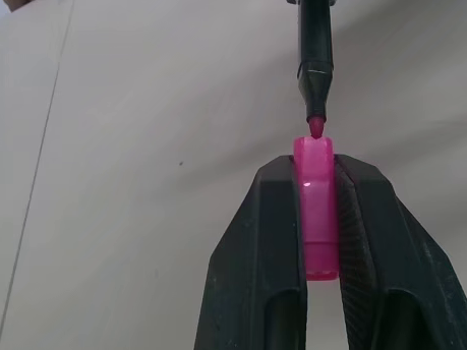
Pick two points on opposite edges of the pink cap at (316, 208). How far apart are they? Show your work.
Actual size ≈ 3.2 cm
Endpoints: (312, 137), (321, 280)
Apparent size = sqrt((321 - 312)^2 + (280 - 137)^2) = 143 px
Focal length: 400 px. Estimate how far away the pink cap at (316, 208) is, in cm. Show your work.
Distance = focal length * actual size / apparent size = 400 * 3.2 / 143 = 9.0 cm
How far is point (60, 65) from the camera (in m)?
0.394
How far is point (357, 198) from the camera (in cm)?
7.4
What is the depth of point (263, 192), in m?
0.076
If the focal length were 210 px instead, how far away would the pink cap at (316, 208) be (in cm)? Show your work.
Distance = focal length * actual size / apparent size = 210 * 3.2 / 143 = 4.7 cm
